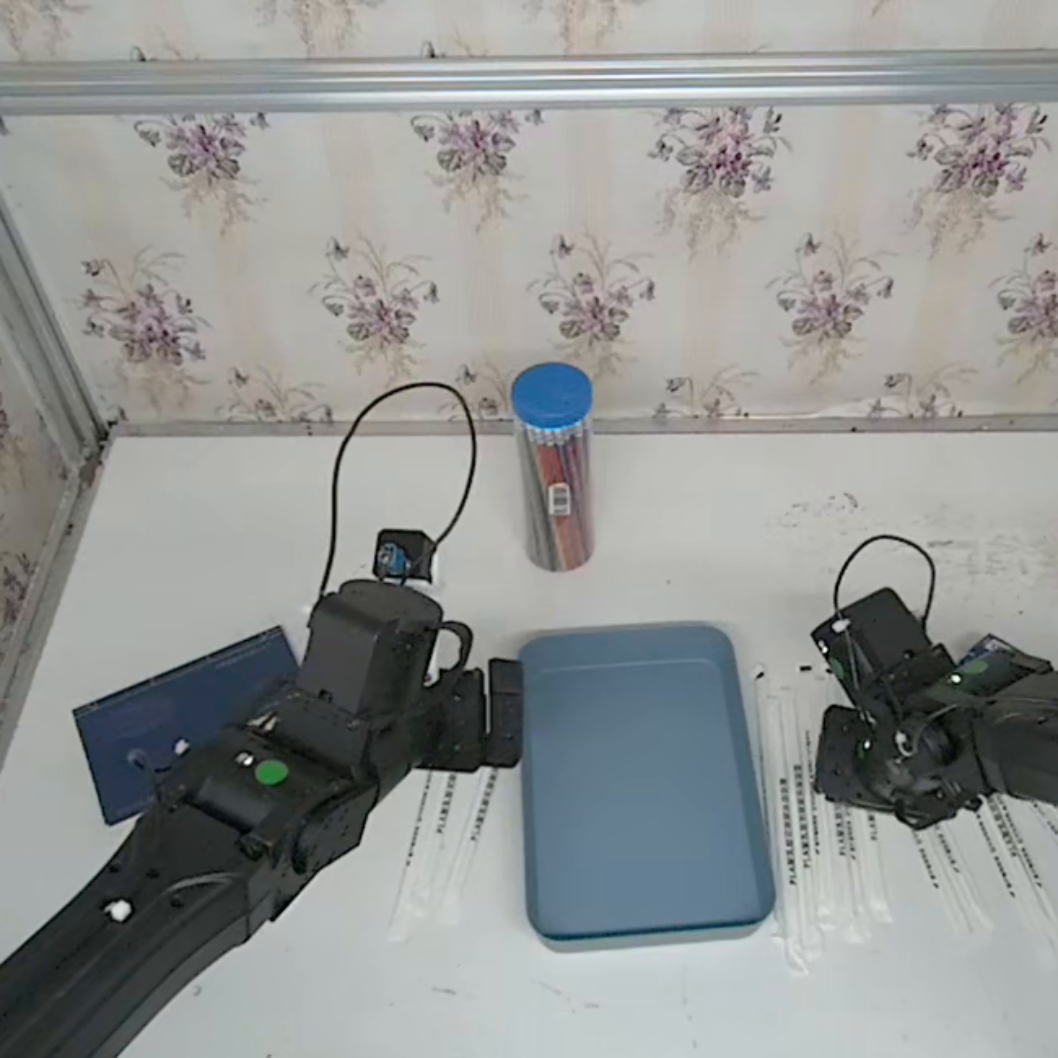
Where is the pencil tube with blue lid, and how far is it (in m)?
(554, 402), 0.978 m
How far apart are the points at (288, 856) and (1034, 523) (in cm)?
84.2
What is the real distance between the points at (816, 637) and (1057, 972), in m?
0.333
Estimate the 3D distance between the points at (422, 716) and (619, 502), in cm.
50.6
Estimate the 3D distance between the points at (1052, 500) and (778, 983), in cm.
57.3
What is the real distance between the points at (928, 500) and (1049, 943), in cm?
44.5
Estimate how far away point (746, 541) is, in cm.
113.0
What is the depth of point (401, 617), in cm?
60.9
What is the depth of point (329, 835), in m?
0.571
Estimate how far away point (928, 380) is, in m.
1.250
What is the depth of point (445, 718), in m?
0.727
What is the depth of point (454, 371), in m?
1.227
